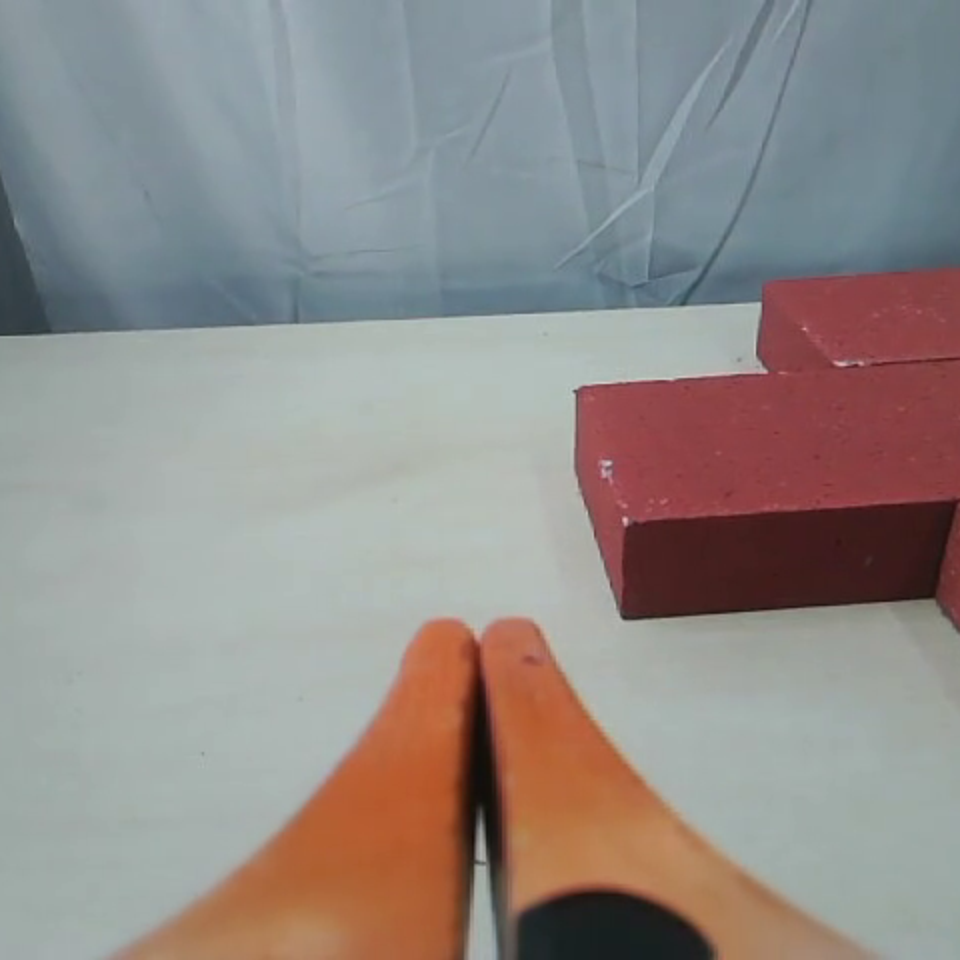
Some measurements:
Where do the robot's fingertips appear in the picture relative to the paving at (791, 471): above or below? below
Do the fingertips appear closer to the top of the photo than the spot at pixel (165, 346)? no
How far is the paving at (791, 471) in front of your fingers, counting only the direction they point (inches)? 11
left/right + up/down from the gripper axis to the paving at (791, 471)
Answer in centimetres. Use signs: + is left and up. -13, -9
